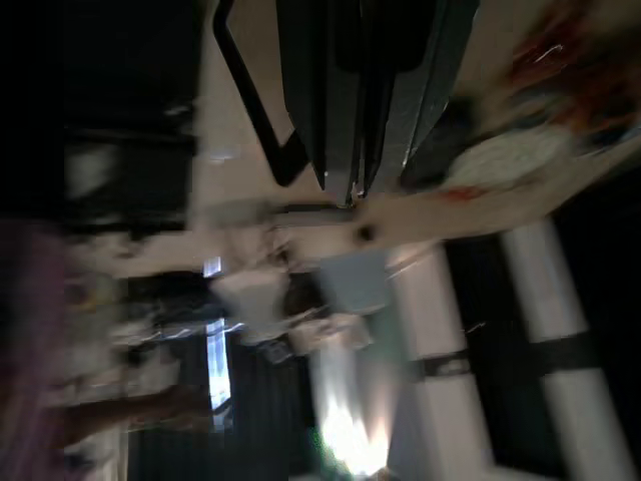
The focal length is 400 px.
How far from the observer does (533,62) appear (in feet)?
1.363

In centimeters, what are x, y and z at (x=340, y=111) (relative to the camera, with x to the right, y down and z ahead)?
(0.3, -2.4, 7.2)

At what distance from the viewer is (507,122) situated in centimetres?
52.4

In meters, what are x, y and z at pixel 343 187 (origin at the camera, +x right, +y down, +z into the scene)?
(0.005, -0.014, 0.092)

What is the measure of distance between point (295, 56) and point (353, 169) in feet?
0.093

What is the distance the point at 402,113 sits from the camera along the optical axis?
0.073m

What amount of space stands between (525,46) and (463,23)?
0.415 metres

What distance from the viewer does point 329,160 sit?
8.3 cm

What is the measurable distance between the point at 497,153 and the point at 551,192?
0.326 m

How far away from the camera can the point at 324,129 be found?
76 mm

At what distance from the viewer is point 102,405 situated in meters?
0.857

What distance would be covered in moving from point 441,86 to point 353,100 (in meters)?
0.016

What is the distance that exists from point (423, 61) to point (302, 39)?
0.020m

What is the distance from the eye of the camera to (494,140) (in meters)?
0.565

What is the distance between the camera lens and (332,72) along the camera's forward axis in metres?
0.065

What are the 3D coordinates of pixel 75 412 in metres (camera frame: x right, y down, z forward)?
(-0.515, 0.348, 0.813)

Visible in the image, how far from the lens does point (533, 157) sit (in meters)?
0.638

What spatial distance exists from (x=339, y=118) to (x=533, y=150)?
0.639 meters
